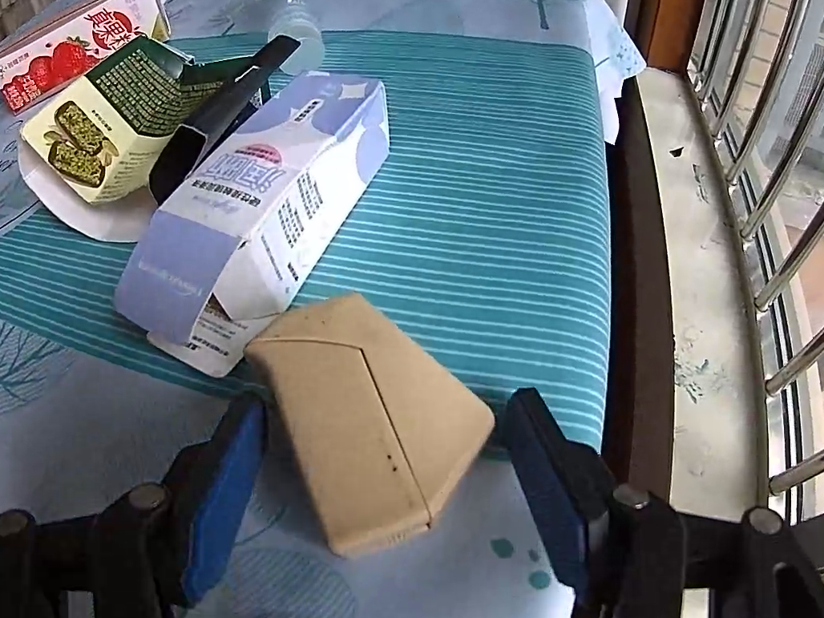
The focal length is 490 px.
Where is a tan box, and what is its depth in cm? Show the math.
Position in the image: (374, 426)
Opposite edges: (291, 449), (456, 378)
Apparent size = √((456 − 291)² + (449 − 378)²) = 180 px
Physical size ≈ 3.9 cm
Distance from the camera = focal length × physical size / apparent size = 490 × 3.9 / 180 = 10.6 cm
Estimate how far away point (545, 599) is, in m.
0.091
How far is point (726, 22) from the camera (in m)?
0.609
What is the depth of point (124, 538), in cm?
6.3
